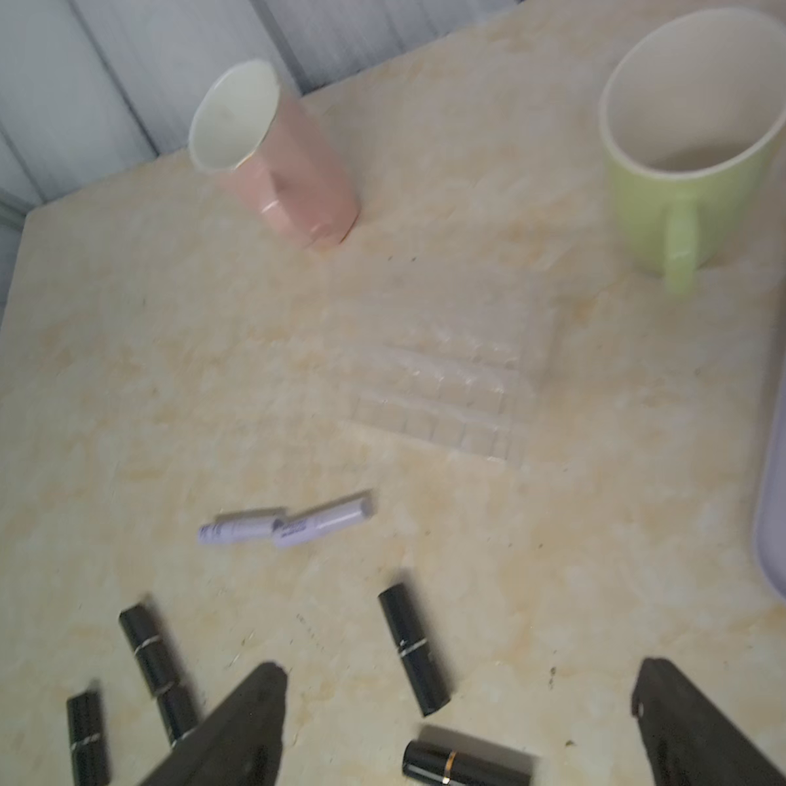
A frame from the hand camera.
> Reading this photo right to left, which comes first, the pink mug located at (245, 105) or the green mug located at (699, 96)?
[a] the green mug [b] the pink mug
[a]
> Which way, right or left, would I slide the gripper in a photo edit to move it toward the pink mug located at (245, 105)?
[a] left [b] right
[a]
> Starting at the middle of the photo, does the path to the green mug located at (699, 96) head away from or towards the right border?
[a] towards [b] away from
[a]
